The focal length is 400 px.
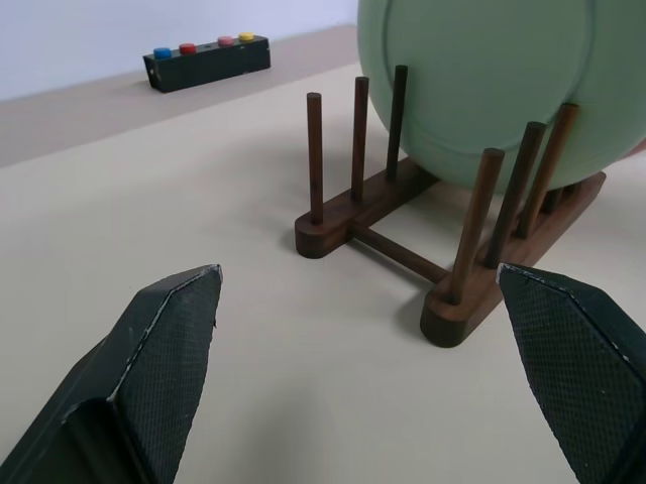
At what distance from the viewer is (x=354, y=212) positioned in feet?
0.85

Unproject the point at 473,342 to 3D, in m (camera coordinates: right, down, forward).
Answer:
(0.073, 0.048, 0.191)

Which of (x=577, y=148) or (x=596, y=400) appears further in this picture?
(x=577, y=148)

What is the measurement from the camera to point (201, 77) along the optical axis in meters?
0.52

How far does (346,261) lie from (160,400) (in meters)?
0.18

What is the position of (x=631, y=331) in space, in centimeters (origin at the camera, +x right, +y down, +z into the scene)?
(5.2, 1.5, 6.6)

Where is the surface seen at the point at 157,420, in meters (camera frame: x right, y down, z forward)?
(-0.027, 0.029, 0.065)

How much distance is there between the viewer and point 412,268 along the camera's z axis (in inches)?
8.86

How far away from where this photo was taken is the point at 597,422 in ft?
0.22

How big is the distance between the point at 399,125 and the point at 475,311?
134mm

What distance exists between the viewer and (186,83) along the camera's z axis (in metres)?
0.51

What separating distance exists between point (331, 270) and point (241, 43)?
1.446 feet

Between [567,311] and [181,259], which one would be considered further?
[181,259]

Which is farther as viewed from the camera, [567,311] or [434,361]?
[434,361]

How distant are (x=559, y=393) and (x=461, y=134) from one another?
195 mm

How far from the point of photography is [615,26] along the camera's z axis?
17.2 cm

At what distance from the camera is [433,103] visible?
0.25 m

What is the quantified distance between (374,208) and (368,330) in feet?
0.32

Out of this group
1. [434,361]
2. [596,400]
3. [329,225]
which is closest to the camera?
[596,400]

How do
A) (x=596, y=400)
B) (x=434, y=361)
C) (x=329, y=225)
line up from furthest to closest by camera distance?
(x=329, y=225) → (x=434, y=361) → (x=596, y=400)

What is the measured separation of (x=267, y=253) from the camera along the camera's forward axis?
0.24 m

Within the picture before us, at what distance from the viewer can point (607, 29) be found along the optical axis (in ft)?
0.57
